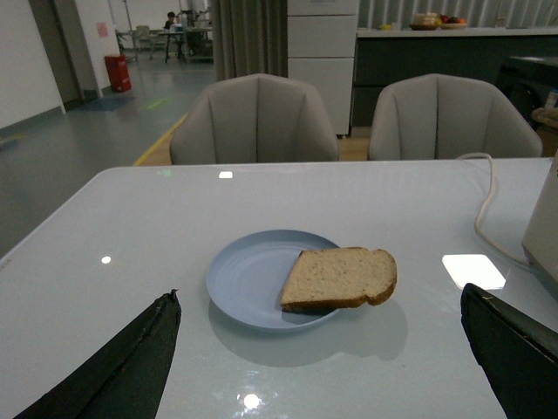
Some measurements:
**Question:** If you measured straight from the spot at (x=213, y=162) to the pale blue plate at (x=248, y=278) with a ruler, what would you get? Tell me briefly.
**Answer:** Around 25.0 inches, point to point.

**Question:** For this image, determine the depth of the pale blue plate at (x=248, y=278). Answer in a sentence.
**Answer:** The depth is 19.0 inches.

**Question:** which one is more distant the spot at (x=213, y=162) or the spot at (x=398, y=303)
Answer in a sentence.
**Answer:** The spot at (x=213, y=162) is further.

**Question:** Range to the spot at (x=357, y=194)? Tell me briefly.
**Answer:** Approximately 28.2 inches.

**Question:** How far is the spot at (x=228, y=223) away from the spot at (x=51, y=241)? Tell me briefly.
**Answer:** Around 12.0 inches.

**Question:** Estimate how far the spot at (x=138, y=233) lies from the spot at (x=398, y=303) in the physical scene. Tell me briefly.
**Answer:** Approximately 17.2 inches.

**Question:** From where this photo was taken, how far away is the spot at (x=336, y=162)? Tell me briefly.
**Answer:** 34.1 inches from the camera.

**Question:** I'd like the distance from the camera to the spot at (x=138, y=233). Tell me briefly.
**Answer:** 23.9 inches from the camera.

